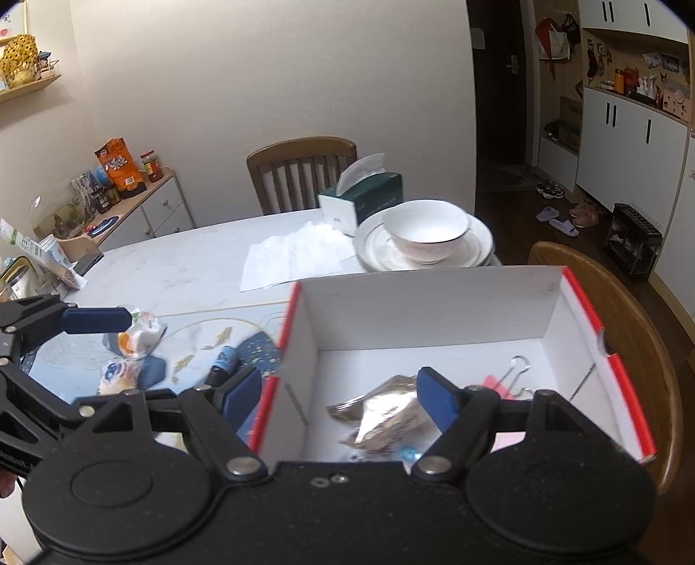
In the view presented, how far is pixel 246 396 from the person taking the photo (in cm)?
11.6

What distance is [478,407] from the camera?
0.08 metres

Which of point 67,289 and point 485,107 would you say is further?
point 485,107

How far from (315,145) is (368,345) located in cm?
98.4

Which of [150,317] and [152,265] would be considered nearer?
[150,317]

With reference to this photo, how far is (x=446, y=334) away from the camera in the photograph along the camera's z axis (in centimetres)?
34.4

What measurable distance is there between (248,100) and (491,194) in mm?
1923

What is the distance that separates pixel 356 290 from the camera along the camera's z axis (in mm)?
316

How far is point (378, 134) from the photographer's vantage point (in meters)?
1.14

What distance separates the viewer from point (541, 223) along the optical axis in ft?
6.08

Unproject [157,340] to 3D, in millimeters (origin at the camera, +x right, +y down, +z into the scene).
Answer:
(-280, 66, 432)

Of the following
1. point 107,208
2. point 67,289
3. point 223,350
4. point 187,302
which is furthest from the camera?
point 107,208

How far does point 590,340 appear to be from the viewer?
21.9 centimetres

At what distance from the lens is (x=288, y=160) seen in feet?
3.93

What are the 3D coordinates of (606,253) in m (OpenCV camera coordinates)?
(1.678, -0.275, 1.527)

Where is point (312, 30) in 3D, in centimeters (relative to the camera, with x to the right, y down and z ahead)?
(-10.2, -95.9, 87.0)

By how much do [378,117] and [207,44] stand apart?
744mm

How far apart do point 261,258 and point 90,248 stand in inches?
25.58

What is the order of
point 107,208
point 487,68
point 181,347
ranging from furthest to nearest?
point 487,68 > point 107,208 > point 181,347

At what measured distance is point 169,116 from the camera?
105.6 centimetres

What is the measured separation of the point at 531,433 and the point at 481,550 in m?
0.04

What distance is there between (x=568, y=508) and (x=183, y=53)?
1.46 metres
